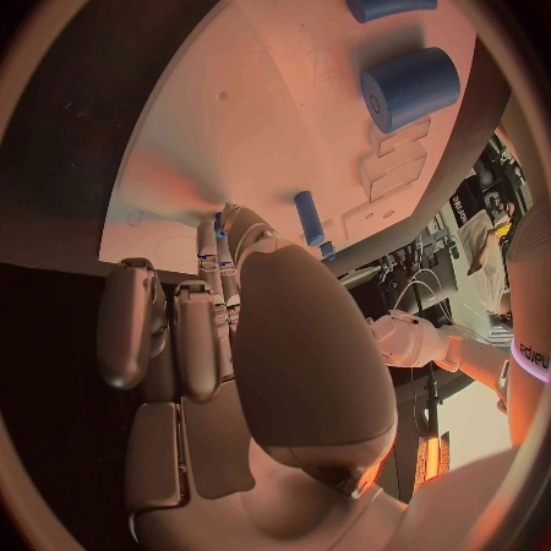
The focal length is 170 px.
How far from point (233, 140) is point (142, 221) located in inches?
3.90

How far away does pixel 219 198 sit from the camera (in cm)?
13.0

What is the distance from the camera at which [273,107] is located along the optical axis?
0.077 meters

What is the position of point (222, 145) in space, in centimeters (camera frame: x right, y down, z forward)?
(-3.3, -6.7, 8.9)

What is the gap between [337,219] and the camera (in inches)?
8.75

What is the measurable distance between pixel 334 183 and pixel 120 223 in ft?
0.680

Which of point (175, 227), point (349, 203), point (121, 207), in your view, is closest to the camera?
point (121, 207)

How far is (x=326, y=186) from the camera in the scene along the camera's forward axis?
156 mm

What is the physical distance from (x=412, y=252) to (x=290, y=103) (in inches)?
36.26

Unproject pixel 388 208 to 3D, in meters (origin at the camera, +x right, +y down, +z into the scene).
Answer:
(0.179, -0.084, 0.219)

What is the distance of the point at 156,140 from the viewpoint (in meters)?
0.067

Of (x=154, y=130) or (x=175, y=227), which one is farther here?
(x=175, y=227)

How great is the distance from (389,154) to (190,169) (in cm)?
16.1

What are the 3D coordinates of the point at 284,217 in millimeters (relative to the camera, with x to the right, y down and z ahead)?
(11, -53, 185)

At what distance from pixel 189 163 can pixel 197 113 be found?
1.22 inches

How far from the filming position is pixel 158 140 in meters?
0.068

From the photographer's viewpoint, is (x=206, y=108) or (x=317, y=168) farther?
(x=317, y=168)

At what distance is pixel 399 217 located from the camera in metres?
0.283

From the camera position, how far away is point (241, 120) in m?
0.080

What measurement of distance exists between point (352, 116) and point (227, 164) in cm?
9.5

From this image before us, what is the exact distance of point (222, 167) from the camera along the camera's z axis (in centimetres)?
10.4

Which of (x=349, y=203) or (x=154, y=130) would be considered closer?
(x=154, y=130)

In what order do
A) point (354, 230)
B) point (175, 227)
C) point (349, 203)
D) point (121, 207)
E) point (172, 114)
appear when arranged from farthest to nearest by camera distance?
point (354, 230) > point (349, 203) > point (175, 227) > point (121, 207) > point (172, 114)
